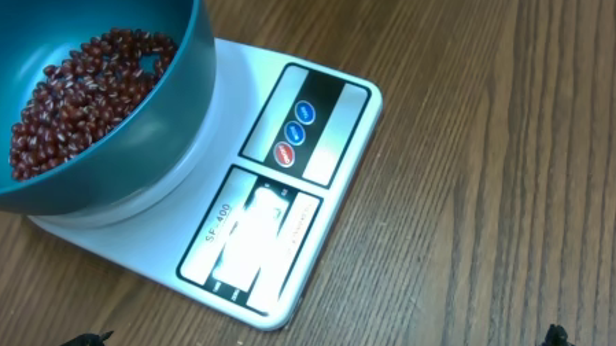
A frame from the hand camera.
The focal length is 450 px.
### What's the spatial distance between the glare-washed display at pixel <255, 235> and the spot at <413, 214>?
8.6 centimeters

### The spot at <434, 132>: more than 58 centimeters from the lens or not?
no

